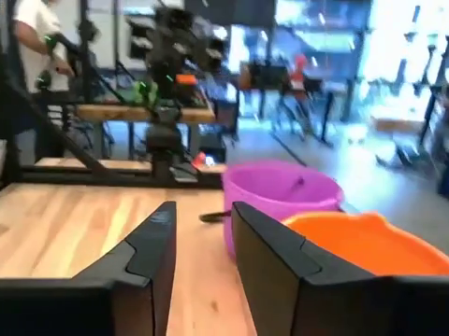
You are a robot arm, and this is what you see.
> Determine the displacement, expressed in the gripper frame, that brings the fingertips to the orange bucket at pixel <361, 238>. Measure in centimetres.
19.8 cm right; 14.6 cm down; 20.3 cm forward
